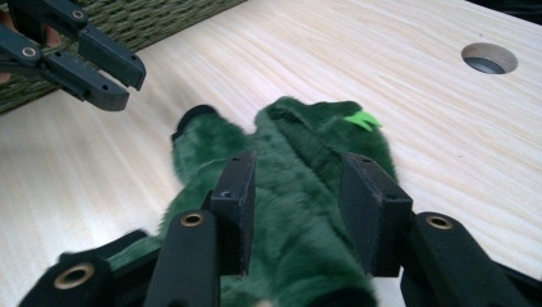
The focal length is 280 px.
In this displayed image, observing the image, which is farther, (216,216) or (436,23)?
(436,23)

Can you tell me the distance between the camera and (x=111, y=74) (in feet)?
0.608

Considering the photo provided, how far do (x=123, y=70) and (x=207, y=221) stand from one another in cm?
15.4

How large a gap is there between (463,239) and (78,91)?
0.633ft

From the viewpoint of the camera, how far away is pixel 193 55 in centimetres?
32.1

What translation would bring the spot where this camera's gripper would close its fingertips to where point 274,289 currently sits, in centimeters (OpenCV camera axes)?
(-0.7, 6.4, 3.0)

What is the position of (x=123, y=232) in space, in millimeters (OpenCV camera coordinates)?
(-111, 60, 209)

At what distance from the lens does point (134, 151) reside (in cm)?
25.1

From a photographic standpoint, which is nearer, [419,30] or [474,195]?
[474,195]

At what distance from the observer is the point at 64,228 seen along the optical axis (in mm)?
216

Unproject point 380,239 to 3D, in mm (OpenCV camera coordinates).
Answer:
(28, 22, 72)

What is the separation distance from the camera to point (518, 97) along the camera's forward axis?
0.247m

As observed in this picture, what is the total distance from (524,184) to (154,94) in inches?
13.09

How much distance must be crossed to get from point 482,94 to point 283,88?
184 mm

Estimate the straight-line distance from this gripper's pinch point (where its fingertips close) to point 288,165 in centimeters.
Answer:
6.4

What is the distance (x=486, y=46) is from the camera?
292 mm

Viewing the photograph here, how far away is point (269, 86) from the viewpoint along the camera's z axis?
281 mm

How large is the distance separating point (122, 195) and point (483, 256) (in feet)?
0.782

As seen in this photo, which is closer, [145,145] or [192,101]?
[145,145]

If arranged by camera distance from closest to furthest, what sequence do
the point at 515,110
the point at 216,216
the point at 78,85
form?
the point at 216,216
the point at 78,85
the point at 515,110

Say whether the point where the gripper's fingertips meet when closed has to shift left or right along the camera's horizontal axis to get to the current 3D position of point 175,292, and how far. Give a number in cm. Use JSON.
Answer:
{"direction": "left", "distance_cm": 2.5}

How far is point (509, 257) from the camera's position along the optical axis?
0.578ft

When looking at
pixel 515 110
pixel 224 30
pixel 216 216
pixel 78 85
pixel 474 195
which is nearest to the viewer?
pixel 216 216

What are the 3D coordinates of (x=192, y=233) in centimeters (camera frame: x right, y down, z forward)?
(-1.8, 1.8, 6.3)

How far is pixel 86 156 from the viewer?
0.253m

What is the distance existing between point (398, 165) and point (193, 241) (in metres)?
0.199

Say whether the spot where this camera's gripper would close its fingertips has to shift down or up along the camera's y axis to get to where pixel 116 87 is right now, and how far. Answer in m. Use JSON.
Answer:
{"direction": "up", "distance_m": 0.045}
